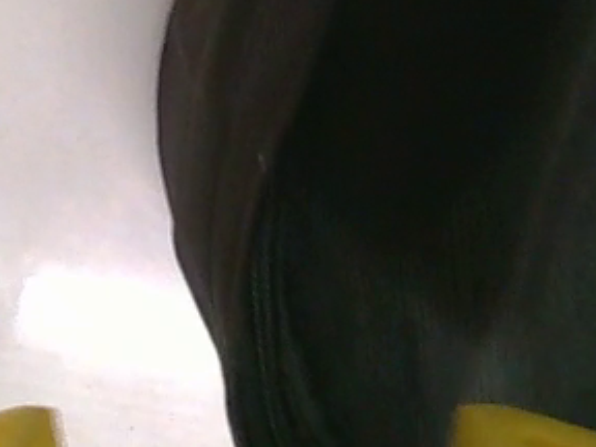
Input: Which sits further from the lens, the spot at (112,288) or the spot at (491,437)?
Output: the spot at (112,288)
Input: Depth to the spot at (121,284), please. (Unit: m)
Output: 0.230 m
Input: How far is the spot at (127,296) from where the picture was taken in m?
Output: 0.232 m
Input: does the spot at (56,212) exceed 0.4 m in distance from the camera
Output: no
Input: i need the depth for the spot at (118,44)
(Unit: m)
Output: 0.205 m
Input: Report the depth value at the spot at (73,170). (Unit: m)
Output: 0.216 m
